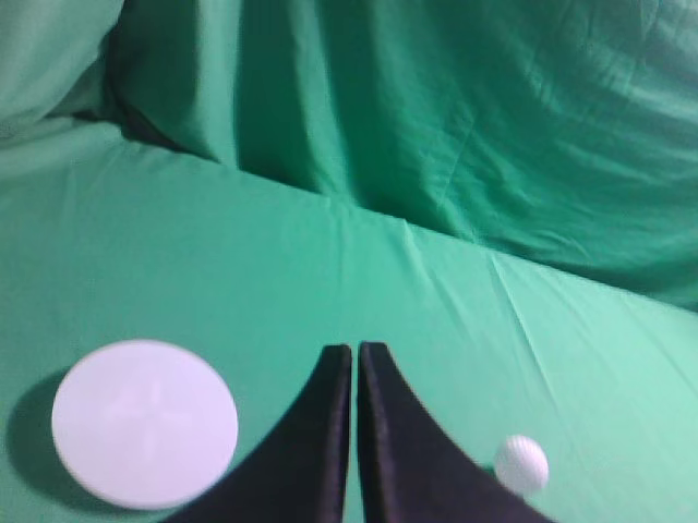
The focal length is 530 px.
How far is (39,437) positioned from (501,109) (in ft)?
2.059

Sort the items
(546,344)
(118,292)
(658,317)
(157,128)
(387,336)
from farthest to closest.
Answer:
(658,317)
(157,128)
(546,344)
(387,336)
(118,292)

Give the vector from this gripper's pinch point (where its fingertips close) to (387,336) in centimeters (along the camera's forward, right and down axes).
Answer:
(41.3, 3.6, 6.0)

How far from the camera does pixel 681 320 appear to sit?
0.816 m

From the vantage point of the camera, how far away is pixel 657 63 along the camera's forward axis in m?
0.677

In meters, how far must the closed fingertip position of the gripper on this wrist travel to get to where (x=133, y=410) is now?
0.289

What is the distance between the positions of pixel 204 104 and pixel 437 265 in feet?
1.179

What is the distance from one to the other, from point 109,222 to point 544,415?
46.0 centimetres

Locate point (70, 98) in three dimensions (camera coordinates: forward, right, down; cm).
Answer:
(65.0, -33.5, -17.4)

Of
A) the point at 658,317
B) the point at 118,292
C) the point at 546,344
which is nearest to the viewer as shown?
the point at 118,292

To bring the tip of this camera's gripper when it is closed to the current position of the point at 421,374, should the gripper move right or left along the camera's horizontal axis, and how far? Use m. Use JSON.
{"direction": "right", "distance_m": 0.065}

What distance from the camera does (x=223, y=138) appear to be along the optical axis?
28.16 inches

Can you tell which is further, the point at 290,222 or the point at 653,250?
the point at 653,250

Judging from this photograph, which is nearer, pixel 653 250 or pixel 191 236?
pixel 191 236

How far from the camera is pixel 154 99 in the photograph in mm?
674

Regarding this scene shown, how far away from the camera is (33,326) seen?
39.5 centimetres

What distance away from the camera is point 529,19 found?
652 mm

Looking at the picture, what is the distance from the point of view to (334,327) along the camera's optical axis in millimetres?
515

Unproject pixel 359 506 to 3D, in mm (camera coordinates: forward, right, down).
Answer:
(367, 7, 178)

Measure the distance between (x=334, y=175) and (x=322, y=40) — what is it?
0.181m

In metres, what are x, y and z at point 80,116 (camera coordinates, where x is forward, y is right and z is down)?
(0.674, -0.335, -0.159)

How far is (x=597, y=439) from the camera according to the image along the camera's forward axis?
1.684ft

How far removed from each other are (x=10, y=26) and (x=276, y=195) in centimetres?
32.7

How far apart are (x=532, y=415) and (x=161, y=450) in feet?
1.106

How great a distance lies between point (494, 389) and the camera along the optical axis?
0.523 meters

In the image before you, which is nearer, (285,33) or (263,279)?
(263,279)

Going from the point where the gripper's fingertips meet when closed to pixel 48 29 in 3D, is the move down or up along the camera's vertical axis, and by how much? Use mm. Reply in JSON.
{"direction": "up", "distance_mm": 235}
